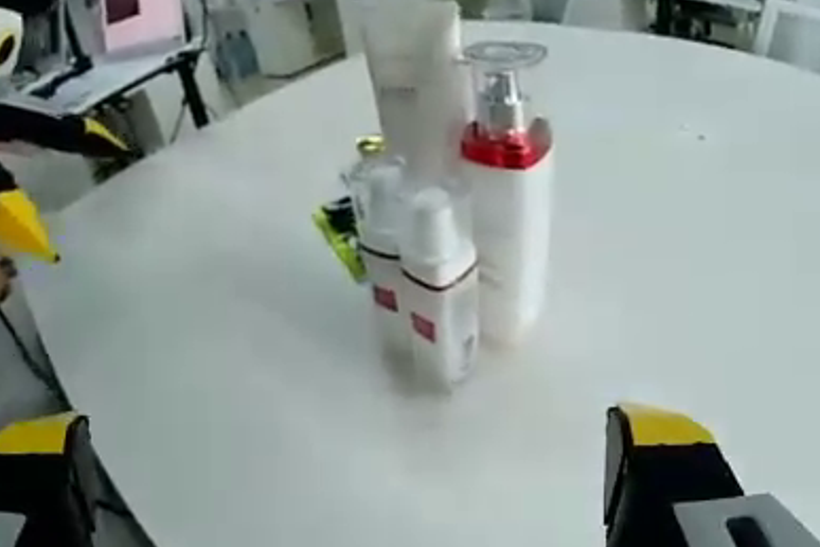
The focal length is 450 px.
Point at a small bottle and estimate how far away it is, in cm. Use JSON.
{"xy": [435, 249], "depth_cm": 18.4}
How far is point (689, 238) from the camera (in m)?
0.278
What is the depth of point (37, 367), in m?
0.332
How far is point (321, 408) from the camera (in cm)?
24.2
